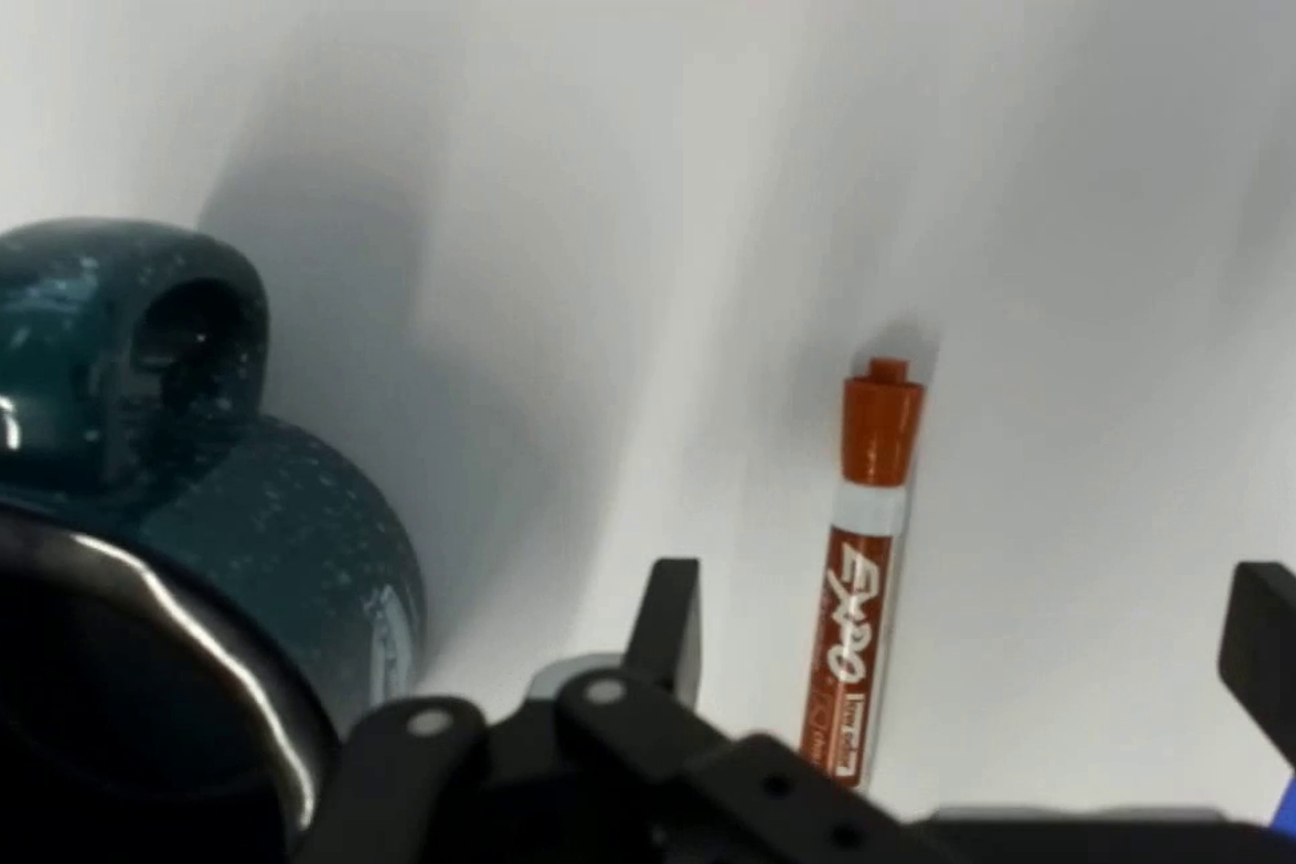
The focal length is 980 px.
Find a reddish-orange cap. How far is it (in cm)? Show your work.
Location: (883, 397)
Endpoints: (877, 484), (886, 358)
Size in the image = √((886 - 877)² + (484 - 358)²) = 126 px
Actual size ≈ 3.0 cm
Depth = focal length × actual size / size in the image = 980 × 3.0 / 126 = 23.3 cm
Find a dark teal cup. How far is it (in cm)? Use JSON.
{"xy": [173, 603], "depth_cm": 13.2}
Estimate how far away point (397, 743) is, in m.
0.103
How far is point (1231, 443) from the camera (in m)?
0.262
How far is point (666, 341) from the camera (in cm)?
23.0
